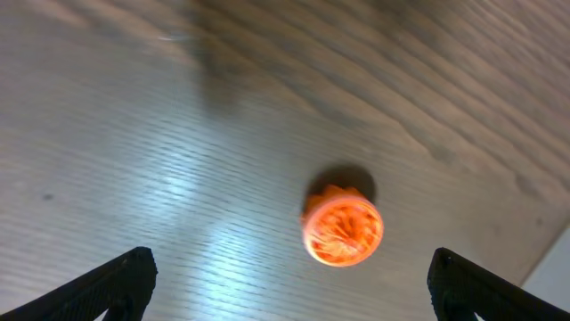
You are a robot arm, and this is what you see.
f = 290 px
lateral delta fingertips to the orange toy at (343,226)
Maybe 4 centimeters to the right.

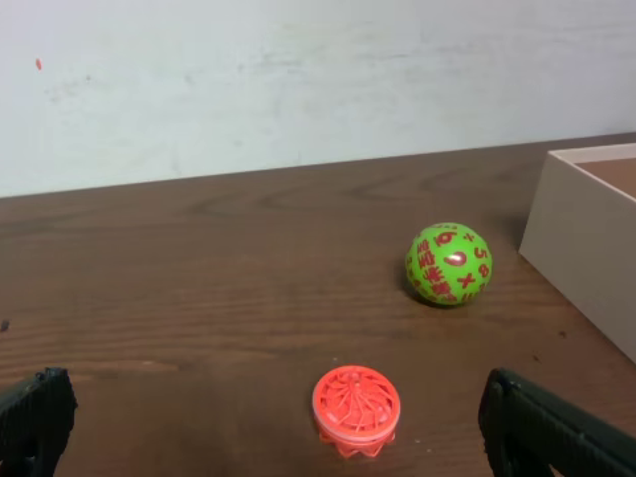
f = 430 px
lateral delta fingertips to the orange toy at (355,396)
Maybe 5 centimeters to the right.

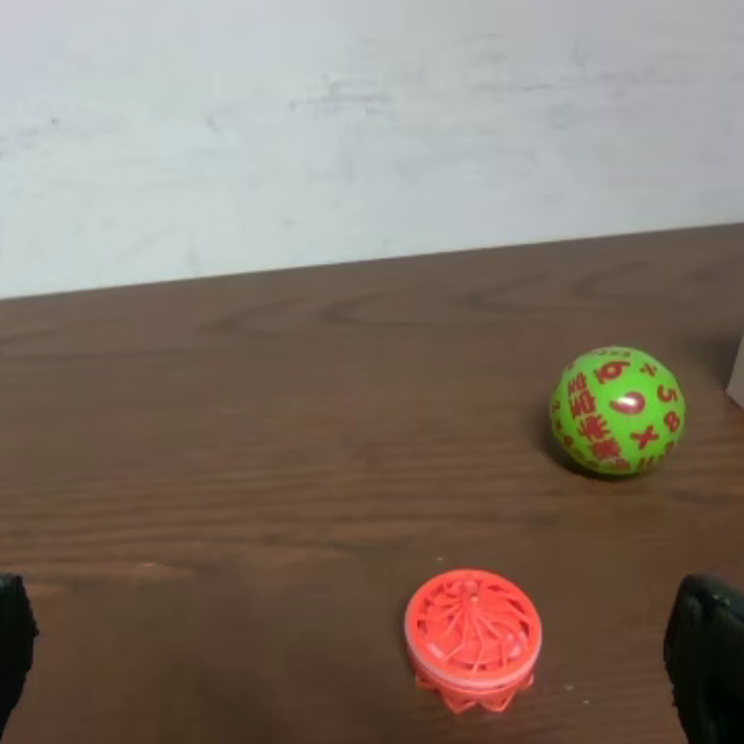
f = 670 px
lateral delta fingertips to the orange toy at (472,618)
Maybe 5 centimeters to the right.

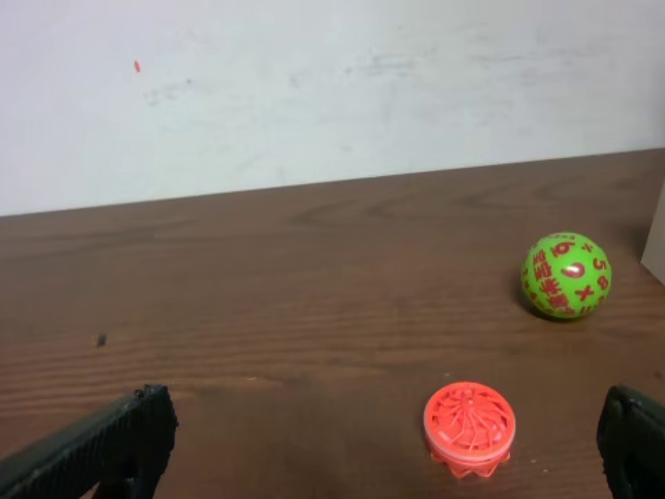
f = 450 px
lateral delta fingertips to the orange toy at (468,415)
Maybe 5 centimeters to the right.

